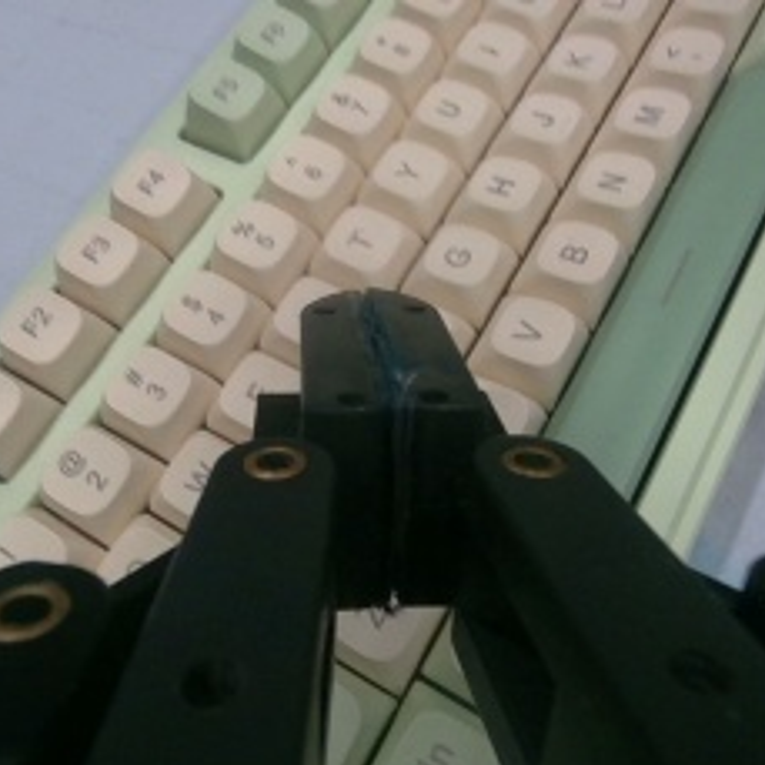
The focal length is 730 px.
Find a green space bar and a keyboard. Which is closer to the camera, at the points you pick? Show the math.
Green space bar: pixel (623, 395), depth ≈ 12.4 cm
Keyboard: pixel (562, 165), depth ≈ 14.7 cm
Compare the depths: 12.4 < 14.7
Closer to the camera: green space bar
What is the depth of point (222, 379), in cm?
13.9
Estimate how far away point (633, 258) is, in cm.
14.1
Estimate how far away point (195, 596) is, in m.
0.060
